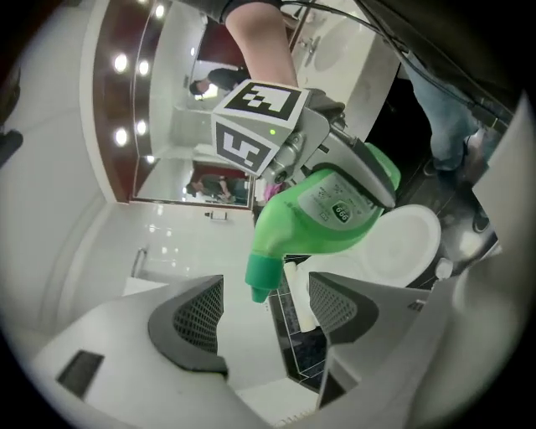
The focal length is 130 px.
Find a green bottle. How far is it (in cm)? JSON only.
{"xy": [322, 214], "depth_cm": 11.3}
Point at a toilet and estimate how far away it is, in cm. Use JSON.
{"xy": [374, 260], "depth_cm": 60.7}
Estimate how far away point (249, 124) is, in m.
0.099
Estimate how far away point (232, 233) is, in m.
0.897
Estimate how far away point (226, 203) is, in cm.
105.7
